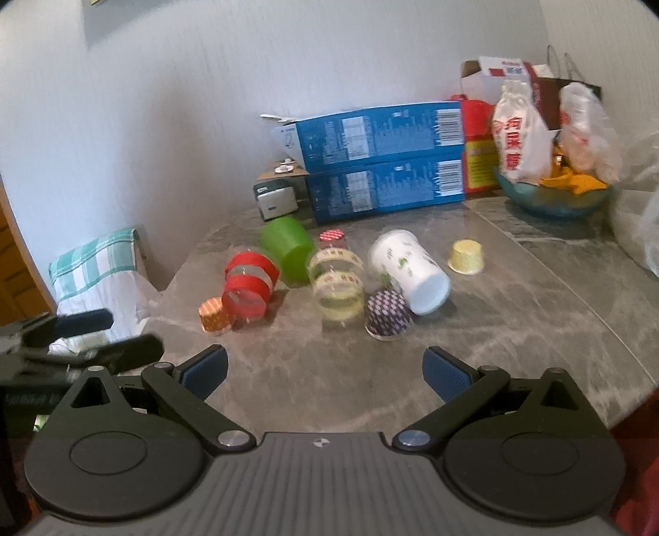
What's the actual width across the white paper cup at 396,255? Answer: ~4.9 centimetres.
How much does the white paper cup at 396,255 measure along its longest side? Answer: ~9.7 centimetres.
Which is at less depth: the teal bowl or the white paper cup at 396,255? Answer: The white paper cup.
